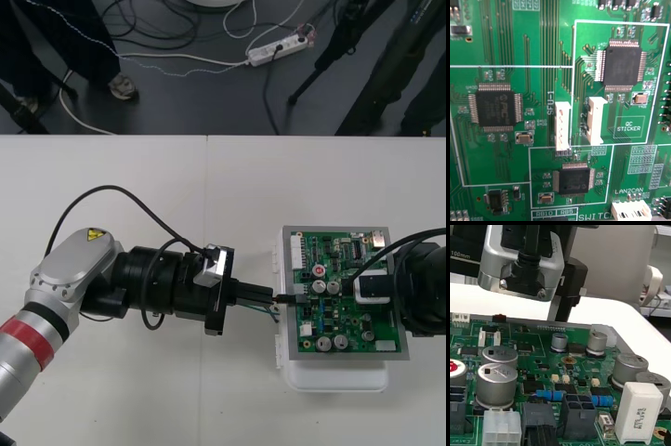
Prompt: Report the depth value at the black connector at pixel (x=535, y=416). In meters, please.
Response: Estimated at 0.136 metres.

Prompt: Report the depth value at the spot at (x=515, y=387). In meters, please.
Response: Estimated at 0.156 metres.

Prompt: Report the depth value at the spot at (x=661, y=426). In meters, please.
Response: Estimated at 0.158 metres.

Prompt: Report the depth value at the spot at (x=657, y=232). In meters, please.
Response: Estimated at 2.581 metres.

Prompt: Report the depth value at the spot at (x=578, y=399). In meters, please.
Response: Estimated at 0.145 metres.

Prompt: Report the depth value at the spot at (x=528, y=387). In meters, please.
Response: Estimated at 0.171 metres.

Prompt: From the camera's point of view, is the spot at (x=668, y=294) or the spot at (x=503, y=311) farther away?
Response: The spot at (x=668, y=294), by depth.

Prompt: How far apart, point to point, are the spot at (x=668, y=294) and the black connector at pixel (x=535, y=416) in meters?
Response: It comes to 2.844 metres.

